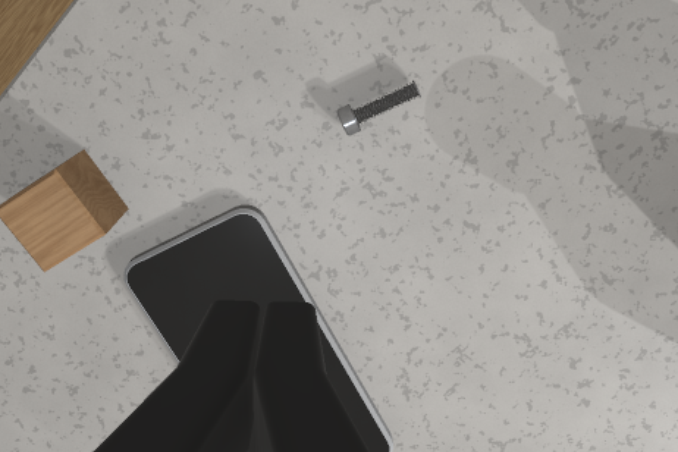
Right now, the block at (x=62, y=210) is 16.7 cm from the gripper tips.
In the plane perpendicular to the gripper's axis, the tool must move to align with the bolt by 3.2 cm to the right and 1.4 cm up.
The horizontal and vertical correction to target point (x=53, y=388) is 12.4 cm to the left and 13.1 cm down.
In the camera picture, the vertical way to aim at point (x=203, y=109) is up.
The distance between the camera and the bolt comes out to 26.2 cm.
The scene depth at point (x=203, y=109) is 27.4 cm.
